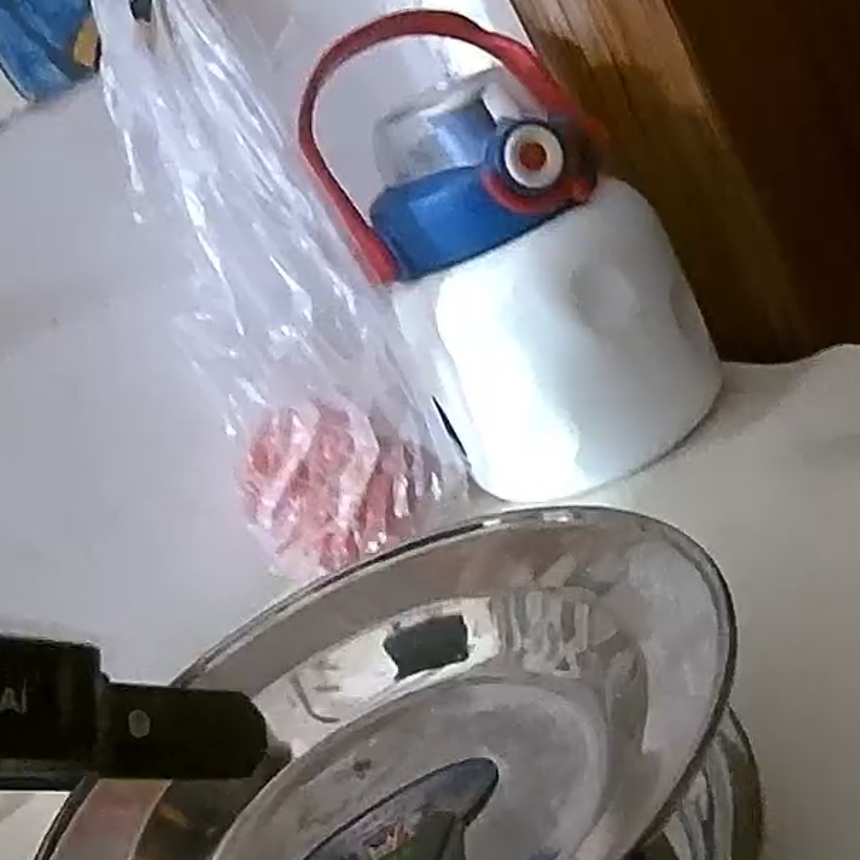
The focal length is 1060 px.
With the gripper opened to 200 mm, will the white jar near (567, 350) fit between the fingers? yes
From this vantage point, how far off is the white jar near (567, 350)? Close to 376 mm.
